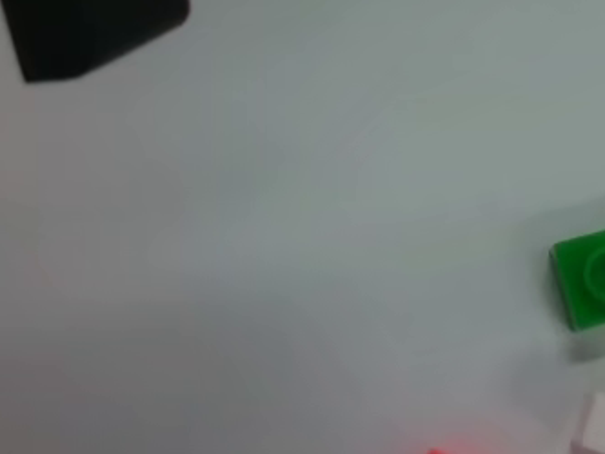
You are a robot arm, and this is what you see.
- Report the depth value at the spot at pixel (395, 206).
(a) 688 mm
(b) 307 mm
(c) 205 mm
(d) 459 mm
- (c)
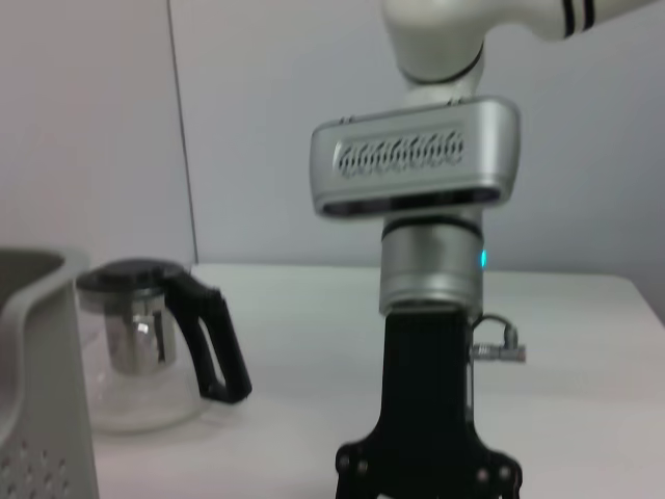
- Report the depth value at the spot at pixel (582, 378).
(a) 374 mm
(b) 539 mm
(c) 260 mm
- (b)
